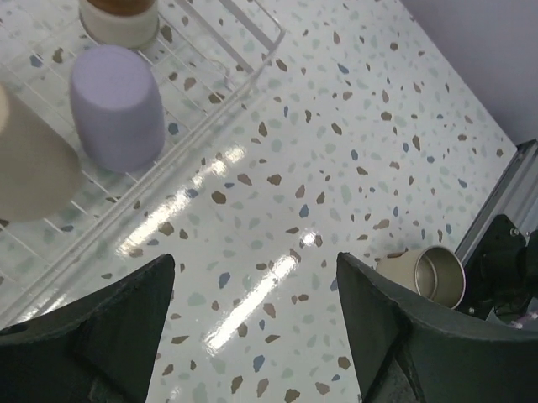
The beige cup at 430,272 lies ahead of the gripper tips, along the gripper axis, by 141 mm.
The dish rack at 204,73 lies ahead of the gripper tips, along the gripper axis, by 325 mm.
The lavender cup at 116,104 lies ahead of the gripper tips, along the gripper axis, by 122 mm.
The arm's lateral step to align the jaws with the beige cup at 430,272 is 219 mm right.
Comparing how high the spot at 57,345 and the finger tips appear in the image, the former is lower.
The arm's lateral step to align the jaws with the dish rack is 79 mm left.
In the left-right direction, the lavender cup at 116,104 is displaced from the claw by 101 mm left.
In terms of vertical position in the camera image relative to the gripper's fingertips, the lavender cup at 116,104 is further up.
